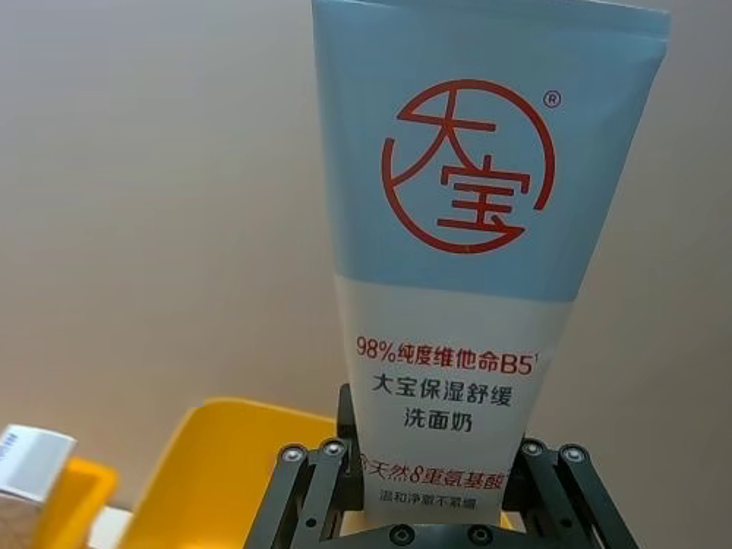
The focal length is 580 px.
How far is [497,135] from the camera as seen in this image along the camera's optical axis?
0.292 ft

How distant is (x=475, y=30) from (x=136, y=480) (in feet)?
1.457

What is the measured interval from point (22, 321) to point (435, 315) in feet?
1.289

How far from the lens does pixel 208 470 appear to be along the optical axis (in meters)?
0.398

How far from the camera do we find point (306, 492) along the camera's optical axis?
5.68 inches

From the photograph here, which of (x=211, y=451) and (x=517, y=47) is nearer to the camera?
(x=517, y=47)

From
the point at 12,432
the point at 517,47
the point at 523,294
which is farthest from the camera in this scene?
the point at 12,432

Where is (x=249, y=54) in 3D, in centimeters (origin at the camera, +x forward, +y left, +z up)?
(38.2, 7.6, 14.3)

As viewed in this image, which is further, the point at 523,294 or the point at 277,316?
the point at 277,316

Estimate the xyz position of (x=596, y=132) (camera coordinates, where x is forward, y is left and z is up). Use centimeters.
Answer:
(8.7, -3.6, 2.2)

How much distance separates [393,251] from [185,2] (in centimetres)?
34.2

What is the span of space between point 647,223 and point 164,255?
1.128 ft

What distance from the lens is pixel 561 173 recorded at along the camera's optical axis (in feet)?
0.299

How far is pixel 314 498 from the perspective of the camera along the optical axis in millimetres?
139

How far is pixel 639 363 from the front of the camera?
0.428 metres

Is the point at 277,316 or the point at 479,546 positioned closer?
the point at 479,546

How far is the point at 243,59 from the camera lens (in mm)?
383

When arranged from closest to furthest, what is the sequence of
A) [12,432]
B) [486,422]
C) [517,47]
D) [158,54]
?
[517,47]
[486,422]
[12,432]
[158,54]

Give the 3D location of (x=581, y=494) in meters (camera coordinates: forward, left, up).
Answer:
(0.135, -0.052, -0.053)

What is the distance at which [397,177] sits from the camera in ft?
0.311

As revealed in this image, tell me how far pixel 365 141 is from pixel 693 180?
39.1 centimetres

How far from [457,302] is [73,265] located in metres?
0.367

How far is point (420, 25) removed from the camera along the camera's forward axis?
0.273 feet
